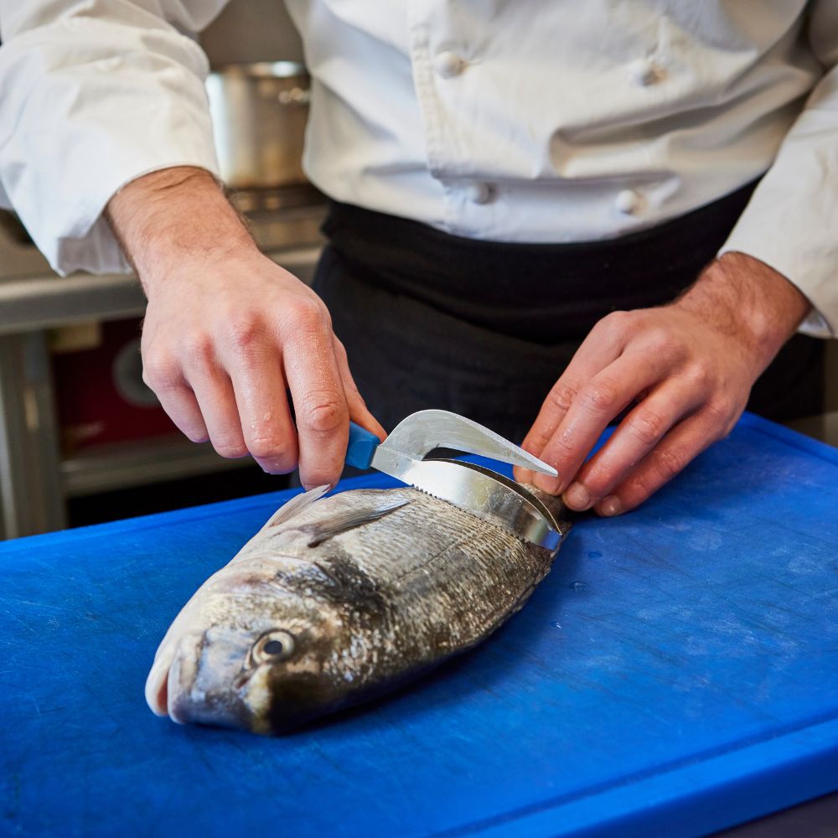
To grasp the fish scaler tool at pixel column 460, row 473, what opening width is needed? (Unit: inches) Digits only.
1.9
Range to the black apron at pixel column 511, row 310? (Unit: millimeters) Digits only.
1143
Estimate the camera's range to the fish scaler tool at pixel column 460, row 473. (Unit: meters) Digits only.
0.937
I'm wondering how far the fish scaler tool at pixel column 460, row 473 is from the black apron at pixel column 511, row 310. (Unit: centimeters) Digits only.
23.7
